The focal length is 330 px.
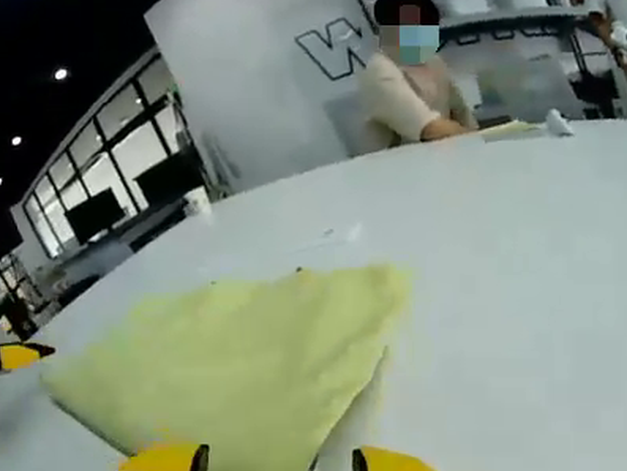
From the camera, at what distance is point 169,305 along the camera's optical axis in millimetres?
388

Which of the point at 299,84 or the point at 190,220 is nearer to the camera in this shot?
the point at 190,220

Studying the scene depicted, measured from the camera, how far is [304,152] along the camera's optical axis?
2.759 m

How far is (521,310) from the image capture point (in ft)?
0.612

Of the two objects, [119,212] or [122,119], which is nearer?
[119,212]

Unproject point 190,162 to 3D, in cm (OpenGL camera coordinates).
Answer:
(-103.1, 66.4, -270.3)

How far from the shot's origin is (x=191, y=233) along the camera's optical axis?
832mm

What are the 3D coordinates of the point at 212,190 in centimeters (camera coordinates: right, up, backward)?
(-83.8, 39.8, -272.4)

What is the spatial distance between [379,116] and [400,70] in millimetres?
190

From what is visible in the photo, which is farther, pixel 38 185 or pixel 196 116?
pixel 38 185

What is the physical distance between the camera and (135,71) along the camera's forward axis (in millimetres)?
3445

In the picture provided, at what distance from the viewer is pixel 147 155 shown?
395.3 cm

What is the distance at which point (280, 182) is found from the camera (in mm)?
1070

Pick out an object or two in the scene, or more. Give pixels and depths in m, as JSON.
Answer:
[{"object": "garment", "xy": [245, 361], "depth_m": 0.226}]

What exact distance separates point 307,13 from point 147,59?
7.207ft

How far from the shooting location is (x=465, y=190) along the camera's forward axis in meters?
0.429

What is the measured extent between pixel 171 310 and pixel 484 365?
342 millimetres

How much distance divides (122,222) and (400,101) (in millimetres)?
2892
